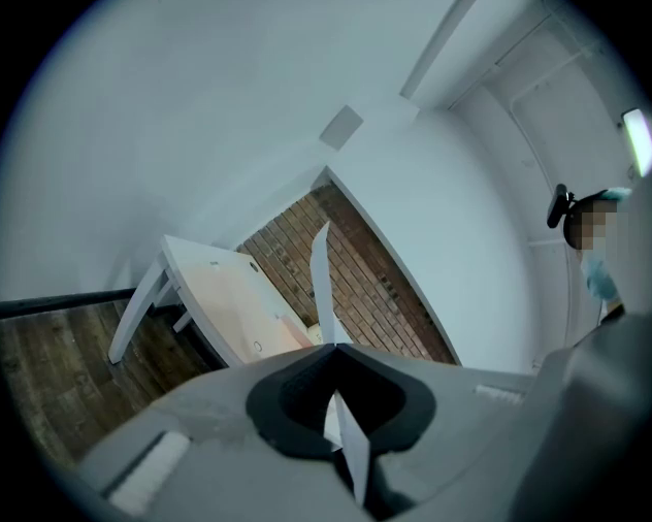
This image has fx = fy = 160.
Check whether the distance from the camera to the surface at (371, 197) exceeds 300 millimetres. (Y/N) Y.
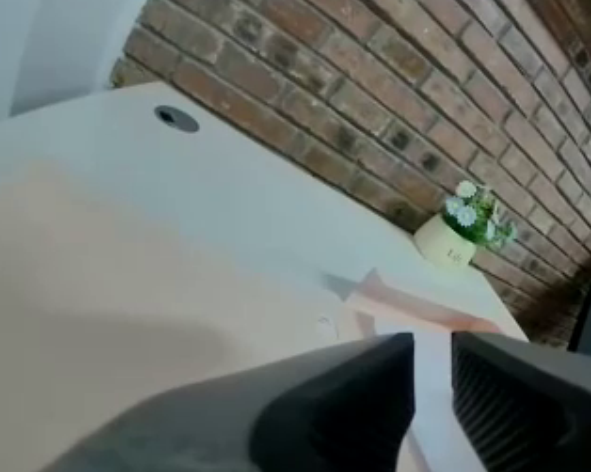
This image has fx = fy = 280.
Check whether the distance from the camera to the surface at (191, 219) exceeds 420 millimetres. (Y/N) N.
